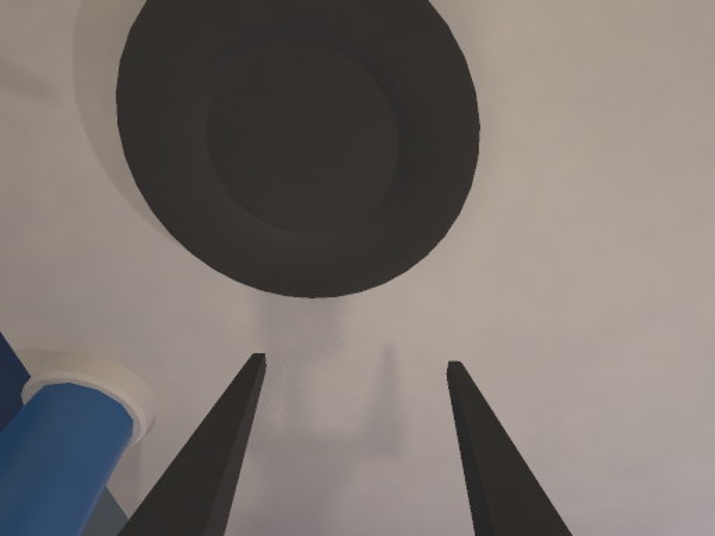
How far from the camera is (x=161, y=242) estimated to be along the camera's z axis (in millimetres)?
254

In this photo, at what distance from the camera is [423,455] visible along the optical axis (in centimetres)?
36.1

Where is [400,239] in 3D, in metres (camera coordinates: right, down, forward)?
(0.023, -0.016, 0.232)

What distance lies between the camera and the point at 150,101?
197 millimetres

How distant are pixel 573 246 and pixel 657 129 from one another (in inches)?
2.74

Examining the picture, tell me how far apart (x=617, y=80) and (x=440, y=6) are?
8.8 cm

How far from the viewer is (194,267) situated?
0.263m

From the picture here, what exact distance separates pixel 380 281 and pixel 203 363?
0.154 metres

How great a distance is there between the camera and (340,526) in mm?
434

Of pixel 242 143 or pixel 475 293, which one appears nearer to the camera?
pixel 242 143

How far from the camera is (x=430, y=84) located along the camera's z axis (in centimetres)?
18.8

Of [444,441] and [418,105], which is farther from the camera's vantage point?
[444,441]

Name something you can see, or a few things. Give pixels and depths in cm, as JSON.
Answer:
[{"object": "plate", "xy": [299, 136], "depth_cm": 21.1}]

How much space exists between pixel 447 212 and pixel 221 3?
137 millimetres

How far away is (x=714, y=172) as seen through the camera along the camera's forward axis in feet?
0.712

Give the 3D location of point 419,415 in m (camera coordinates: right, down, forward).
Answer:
(0.048, 0.114, 0.332)

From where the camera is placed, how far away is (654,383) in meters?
0.302

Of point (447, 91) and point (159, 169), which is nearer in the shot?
point (447, 91)
